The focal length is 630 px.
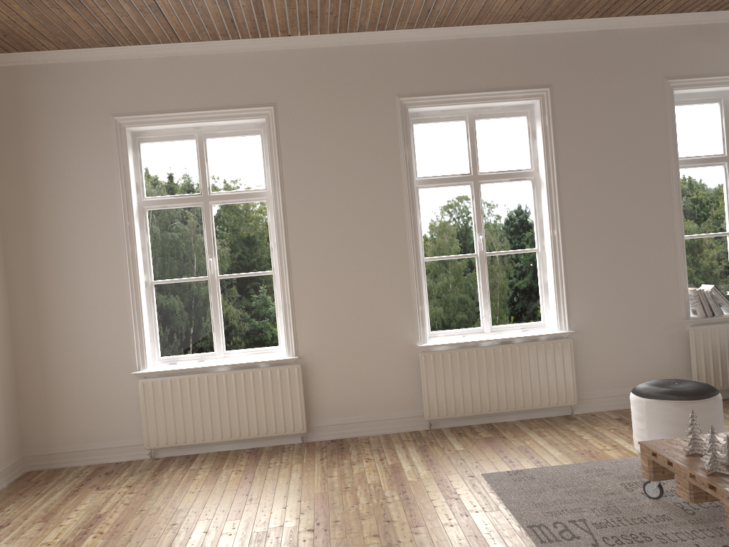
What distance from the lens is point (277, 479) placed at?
407cm

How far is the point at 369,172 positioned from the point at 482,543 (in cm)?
287

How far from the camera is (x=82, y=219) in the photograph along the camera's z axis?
15.6ft

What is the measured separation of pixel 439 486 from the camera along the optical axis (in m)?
3.72

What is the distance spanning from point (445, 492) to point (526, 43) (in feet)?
11.3

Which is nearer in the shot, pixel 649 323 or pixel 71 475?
pixel 71 475

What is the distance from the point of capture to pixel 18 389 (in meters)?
4.73

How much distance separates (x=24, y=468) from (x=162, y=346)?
1312 mm

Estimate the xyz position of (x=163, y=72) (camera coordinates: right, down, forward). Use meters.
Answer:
(-1.52, -1.52, 4.77)

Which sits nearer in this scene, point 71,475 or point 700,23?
point 71,475

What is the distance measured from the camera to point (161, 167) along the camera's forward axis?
16.4 ft

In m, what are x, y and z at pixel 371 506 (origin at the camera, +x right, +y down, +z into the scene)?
(0.04, 1.29, 3.49)

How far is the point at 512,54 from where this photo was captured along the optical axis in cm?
496

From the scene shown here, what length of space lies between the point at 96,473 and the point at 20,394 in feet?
2.84

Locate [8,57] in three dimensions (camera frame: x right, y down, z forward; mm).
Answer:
(-2622, -1590, 4645)

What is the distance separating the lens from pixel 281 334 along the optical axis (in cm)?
504

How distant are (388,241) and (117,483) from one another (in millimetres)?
2577

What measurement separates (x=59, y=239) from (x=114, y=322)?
739 mm

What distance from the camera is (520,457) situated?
410 cm

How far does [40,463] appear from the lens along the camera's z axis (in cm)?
474
